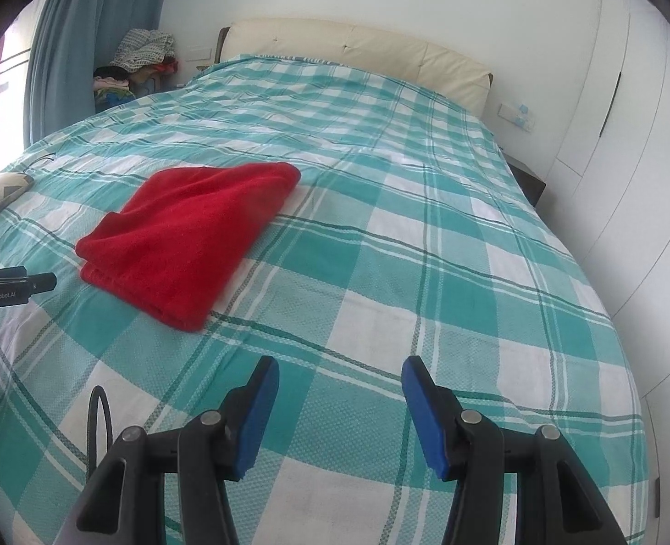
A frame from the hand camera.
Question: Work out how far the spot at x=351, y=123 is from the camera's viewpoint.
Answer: about 883 mm

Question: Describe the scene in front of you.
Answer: You are looking across a bed covered with a teal and white checked cloth, with a folded red cloth lying on it. A cream padded headboard stands against a white wall at the far end. There is a blue curtain and a pile of clothes at the far left, and white cabinets line the right side.

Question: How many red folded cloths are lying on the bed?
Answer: Just one

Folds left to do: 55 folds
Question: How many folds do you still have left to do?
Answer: There are 55 folds left to do.

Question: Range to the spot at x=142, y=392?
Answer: about 161 mm

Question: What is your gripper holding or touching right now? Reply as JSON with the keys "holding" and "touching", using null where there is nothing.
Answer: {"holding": null, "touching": null}

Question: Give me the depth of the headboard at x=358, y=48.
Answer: about 1191 mm

